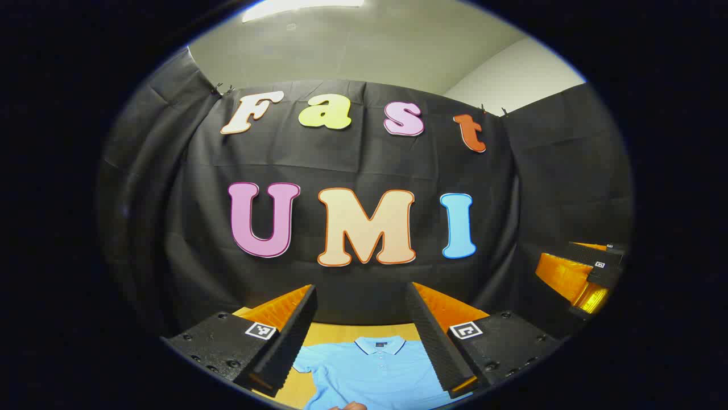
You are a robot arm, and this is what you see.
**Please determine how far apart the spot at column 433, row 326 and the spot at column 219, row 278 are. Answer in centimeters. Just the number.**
84.4

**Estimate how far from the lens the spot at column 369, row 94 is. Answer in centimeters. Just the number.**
78.6

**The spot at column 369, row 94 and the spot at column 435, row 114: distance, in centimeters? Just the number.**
36.4

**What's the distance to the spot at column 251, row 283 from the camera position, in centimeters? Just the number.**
55.0

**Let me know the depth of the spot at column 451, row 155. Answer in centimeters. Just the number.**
69.0

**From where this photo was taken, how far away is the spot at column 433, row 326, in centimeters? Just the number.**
7.5

